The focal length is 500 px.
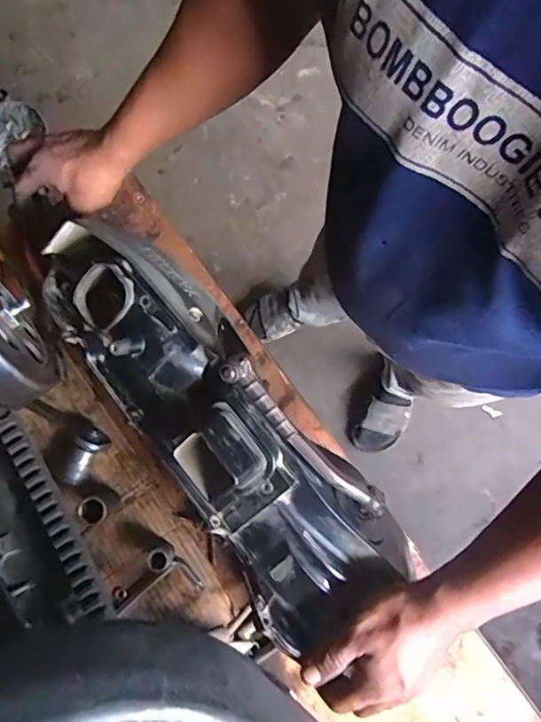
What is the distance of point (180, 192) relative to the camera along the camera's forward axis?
1.30 m

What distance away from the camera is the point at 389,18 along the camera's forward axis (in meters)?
0.21

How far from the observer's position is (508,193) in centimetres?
23.6

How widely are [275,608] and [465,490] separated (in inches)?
37.52

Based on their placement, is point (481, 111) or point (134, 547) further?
point (134, 547)

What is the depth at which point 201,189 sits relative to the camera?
1.32 meters

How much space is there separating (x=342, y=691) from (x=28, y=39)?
181.7cm

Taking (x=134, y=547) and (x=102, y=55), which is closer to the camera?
(x=134, y=547)

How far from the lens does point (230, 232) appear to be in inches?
53.65

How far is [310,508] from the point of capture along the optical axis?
422 millimetres

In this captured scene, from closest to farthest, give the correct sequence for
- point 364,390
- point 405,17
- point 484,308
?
point 405,17, point 484,308, point 364,390

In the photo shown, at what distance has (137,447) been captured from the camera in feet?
1.92

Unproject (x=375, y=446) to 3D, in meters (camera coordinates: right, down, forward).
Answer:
(0.252, 0.205, 1.199)

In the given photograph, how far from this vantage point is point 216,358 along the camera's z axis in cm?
43.5

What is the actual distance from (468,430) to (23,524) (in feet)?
3.72

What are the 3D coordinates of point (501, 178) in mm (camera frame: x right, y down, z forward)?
(108, -86, 235)

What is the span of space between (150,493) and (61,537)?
222 millimetres

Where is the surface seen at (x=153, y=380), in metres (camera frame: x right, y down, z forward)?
(-0.103, 0.018, 0.442)

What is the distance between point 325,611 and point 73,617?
0.651 ft

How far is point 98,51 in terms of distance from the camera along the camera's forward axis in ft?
4.87

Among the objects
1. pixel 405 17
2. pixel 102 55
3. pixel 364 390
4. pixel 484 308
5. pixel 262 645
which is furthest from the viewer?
pixel 102 55

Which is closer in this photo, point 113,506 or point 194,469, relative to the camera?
point 194,469

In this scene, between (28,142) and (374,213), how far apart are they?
40.5 centimetres
